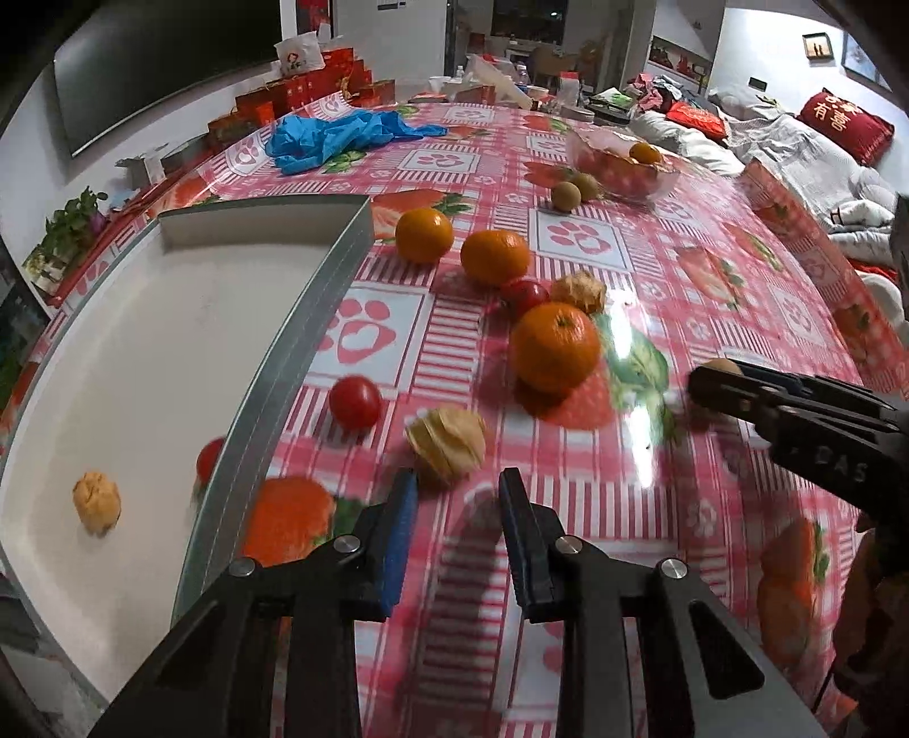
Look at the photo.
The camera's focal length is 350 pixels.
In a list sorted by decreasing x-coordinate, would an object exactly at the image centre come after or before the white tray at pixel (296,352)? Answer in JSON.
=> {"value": "before"}
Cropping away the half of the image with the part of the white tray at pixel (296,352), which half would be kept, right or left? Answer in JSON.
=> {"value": "right"}
